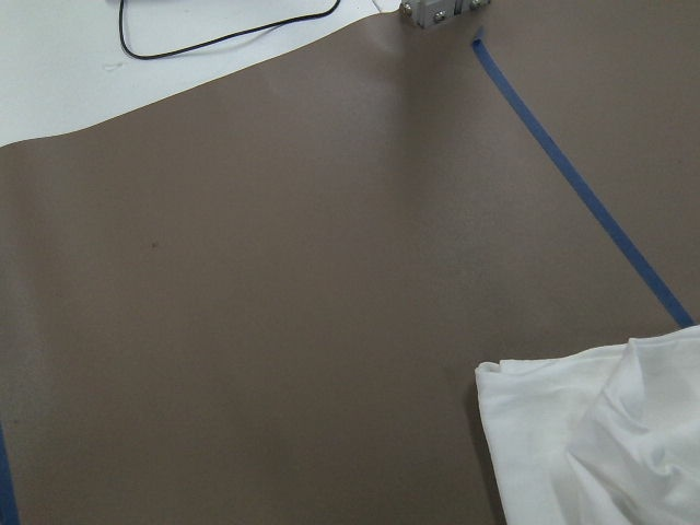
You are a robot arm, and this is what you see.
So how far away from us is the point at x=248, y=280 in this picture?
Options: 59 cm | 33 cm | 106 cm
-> 33 cm
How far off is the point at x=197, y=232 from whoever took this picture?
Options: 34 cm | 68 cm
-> 34 cm
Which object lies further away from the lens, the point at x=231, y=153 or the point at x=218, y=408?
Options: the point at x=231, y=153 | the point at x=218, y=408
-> the point at x=231, y=153
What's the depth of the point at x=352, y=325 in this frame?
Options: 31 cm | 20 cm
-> 31 cm
